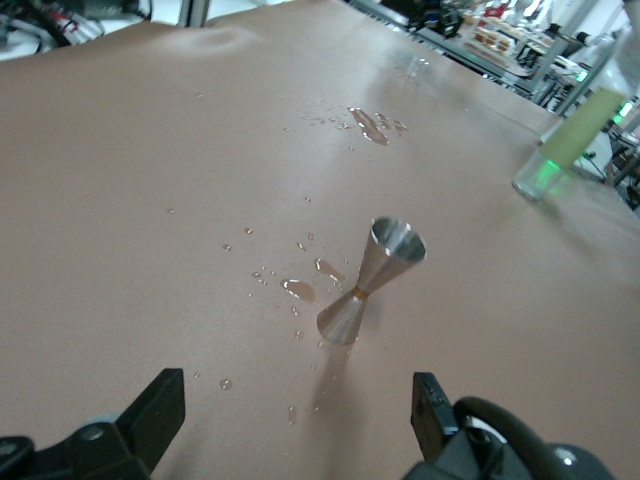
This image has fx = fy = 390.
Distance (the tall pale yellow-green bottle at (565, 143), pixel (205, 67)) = 0.69 m
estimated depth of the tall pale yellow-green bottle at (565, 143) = 0.75 m
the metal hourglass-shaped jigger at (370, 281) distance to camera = 0.32 m
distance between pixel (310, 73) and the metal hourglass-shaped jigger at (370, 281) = 0.69 m
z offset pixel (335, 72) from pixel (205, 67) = 0.27 m
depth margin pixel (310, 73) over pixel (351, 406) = 0.55 m
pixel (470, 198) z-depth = 0.71 m
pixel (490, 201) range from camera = 0.73 m
